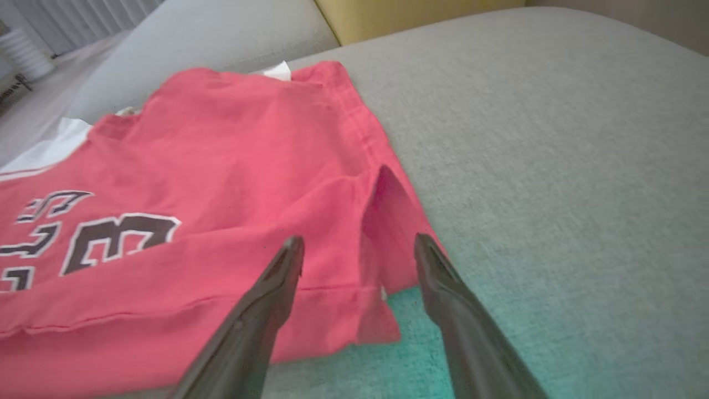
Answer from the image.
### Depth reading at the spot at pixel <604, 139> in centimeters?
15.5cm

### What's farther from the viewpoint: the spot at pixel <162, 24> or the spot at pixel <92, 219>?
the spot at pixel <162, 24>

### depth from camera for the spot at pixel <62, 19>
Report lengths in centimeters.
256.1cm

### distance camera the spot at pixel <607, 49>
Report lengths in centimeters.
22.2cm

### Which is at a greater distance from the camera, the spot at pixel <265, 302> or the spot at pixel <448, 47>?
the spot at pixel <448, 47>

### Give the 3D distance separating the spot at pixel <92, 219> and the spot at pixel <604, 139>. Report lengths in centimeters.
31.5cm

